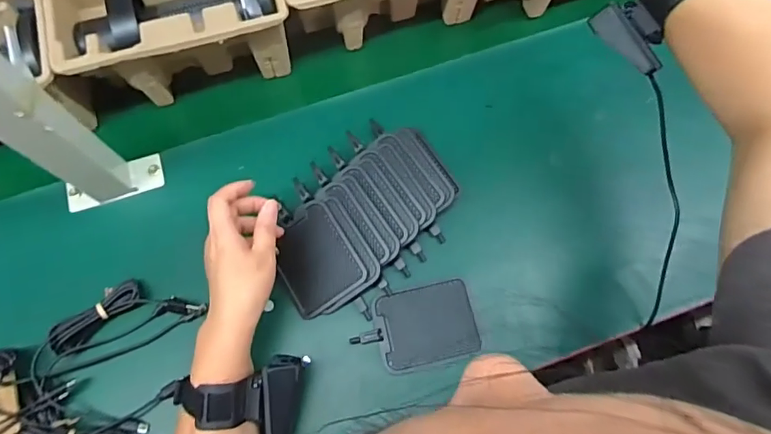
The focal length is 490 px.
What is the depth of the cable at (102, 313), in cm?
47.4
